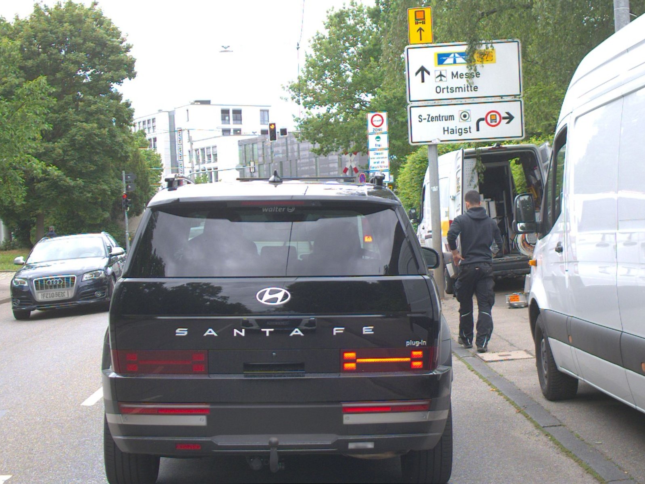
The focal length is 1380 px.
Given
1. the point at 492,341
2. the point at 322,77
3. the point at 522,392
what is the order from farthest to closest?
the point at 322,77, the point at 492,341, the point at 522,392

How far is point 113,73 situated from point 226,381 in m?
55.2

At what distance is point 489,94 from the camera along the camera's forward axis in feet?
78.4

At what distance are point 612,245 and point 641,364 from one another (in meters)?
0.73

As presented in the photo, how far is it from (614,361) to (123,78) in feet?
175

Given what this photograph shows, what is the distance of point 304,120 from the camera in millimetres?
65903

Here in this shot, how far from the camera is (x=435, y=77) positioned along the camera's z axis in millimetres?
24056

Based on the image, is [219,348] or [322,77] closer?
[219,348]

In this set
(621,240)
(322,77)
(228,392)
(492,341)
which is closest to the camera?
(228,392)

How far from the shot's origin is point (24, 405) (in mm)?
11422

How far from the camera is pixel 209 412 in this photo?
670 cm

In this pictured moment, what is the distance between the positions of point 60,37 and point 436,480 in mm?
54312

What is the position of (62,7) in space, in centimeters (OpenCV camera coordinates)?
(-1155, -1034, 6125)

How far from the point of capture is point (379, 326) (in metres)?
6.74

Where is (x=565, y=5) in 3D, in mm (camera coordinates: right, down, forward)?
(3658, -3524, 20769)

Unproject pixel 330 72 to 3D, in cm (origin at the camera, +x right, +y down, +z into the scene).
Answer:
(36, -770, 6323)

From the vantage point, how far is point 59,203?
198 ft

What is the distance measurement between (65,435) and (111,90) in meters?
52.6

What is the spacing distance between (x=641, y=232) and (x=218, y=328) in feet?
8.24

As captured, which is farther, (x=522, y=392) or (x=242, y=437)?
(x=522, y=392)

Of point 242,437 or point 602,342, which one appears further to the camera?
point 602,342

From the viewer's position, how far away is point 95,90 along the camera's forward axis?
59938mm

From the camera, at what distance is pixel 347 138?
6676 cm
